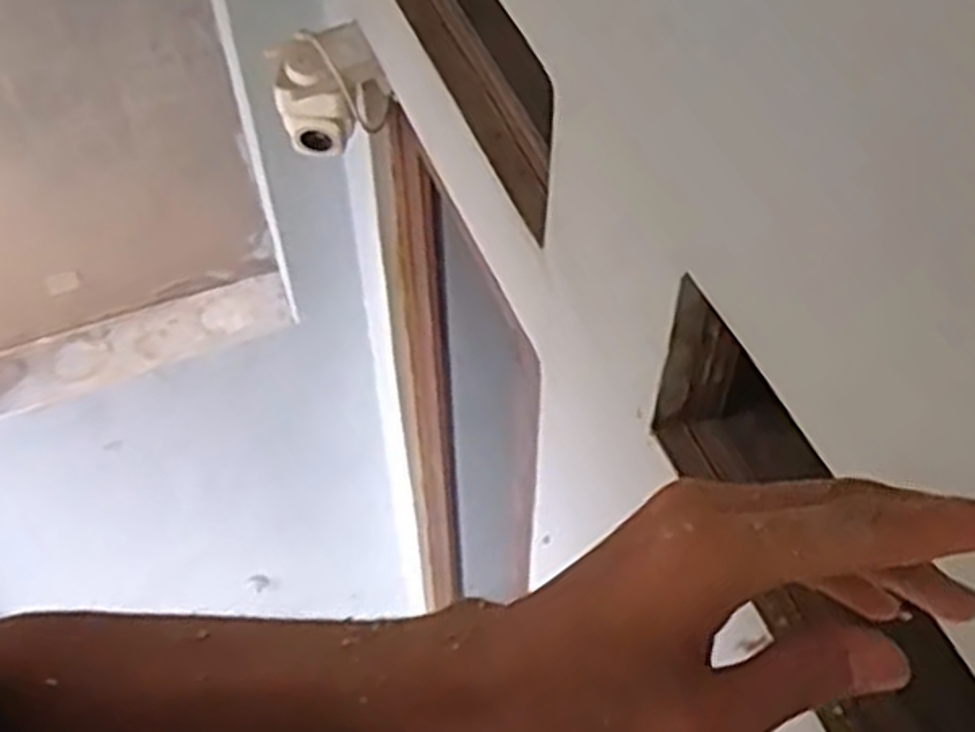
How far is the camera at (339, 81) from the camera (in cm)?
108.3
